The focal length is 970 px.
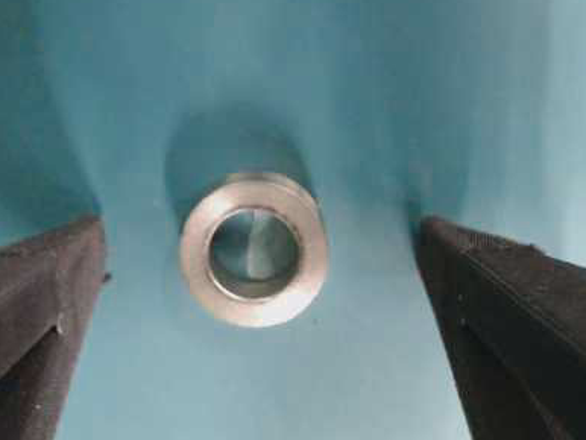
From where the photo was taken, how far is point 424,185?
0.494 ft

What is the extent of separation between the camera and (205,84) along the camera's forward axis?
14.7 centimetres

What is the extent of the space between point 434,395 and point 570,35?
2.39 inches

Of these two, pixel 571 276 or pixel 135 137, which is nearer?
pixel 571 276

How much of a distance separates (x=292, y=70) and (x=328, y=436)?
2.34 inches

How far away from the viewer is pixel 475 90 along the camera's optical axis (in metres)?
0.15

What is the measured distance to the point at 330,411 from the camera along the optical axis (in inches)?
6.20

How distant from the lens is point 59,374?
14.1 cm

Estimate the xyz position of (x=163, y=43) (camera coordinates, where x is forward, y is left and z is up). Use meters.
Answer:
(0.145, 0.020, 0.027)

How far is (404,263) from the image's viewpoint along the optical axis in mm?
153

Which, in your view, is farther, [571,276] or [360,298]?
[360,298]

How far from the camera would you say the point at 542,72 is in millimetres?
148

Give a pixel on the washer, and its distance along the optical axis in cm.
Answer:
[254, 248], 15.2 cm

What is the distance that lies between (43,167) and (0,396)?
0.04 metres

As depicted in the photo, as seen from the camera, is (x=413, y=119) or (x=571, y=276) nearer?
(x=571, y=276)

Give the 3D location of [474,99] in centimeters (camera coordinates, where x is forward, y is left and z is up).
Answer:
(14.8, -2.8, 1.9)

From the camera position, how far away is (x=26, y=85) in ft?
0.48

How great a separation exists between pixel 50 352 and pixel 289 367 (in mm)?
39
